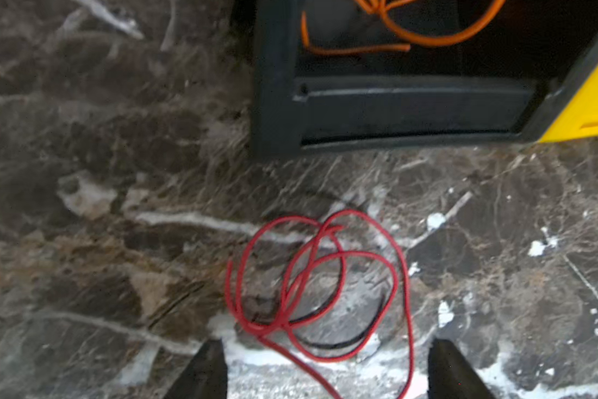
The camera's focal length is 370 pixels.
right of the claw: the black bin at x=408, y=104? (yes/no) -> yes
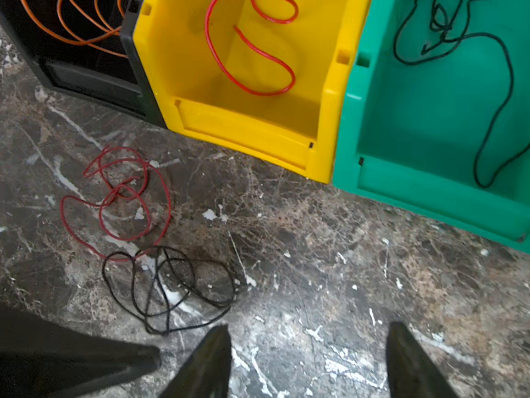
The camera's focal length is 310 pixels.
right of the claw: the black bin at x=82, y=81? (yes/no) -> no
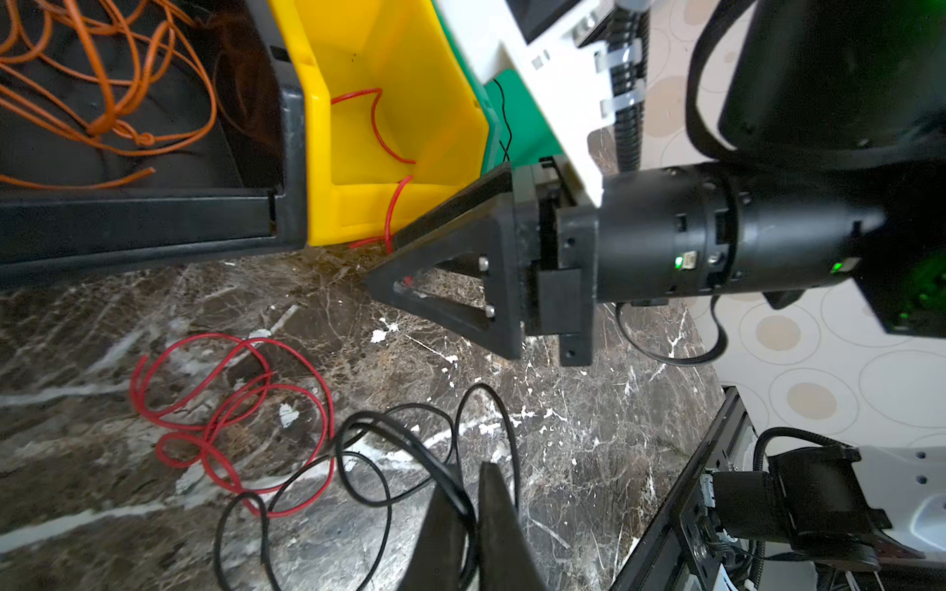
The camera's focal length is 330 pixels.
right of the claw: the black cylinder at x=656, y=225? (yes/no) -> yes
